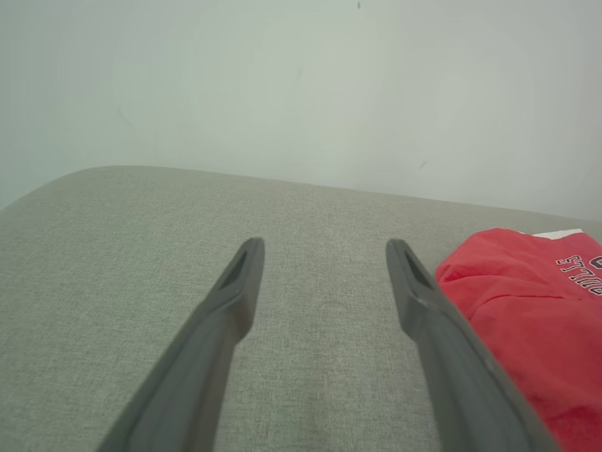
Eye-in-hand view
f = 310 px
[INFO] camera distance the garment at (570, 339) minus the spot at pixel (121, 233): -0.135 m
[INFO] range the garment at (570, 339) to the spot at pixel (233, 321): 0.200 m
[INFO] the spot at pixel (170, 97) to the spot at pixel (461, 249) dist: 0.552 m
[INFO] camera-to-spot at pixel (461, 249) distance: 0.287 m
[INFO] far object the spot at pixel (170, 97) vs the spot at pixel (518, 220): the spot at pixel (170, 97)
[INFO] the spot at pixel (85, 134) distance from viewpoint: 0.608 m
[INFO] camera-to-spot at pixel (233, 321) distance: 0.082 m
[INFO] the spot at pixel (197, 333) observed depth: 0.073 m
